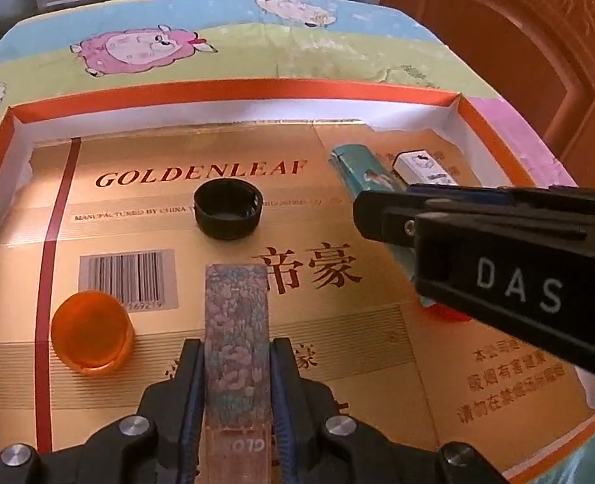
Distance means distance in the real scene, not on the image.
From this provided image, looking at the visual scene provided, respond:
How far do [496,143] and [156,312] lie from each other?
22.6 centimetres

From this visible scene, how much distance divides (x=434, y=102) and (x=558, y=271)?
23.6 centimetres

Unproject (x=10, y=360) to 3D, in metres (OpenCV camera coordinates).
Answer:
(-0.111, 0.047, 0.118)

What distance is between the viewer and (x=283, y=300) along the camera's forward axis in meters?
0.159

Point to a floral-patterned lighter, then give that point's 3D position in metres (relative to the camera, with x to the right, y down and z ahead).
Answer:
[235, 346], at (-0.018, 0.031, 0.112)

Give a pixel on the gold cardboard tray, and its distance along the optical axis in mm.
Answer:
[14, 123], 175 mm

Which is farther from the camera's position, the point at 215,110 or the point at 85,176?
the point at 215,110

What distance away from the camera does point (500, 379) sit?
0.516 feet

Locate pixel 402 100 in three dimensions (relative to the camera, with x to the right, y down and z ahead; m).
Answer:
(0.073, -0.095, 0.248)

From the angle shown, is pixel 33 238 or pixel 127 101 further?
pixel 127 101

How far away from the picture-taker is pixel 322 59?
0.321 metres

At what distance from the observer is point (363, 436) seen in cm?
7.7

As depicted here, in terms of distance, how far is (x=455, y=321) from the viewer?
6.70 inches

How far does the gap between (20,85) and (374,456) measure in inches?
13.59

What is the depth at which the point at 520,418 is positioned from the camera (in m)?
0.147

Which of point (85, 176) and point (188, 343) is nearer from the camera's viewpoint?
point (188, 343)

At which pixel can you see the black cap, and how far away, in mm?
(227,209), 177 mm

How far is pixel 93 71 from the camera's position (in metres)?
0.264

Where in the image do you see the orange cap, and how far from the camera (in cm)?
(92, 330), 12.1 cm

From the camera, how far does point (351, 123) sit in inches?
9.85

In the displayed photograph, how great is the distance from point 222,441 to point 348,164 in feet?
0.397
